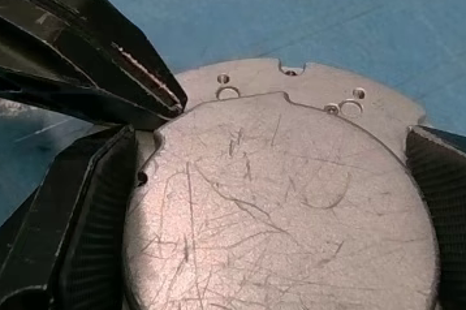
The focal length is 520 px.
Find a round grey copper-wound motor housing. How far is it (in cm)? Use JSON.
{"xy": [283, 272], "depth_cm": 8.1}
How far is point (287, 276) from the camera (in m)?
0.081
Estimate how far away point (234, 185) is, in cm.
9.2
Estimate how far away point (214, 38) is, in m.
0.182
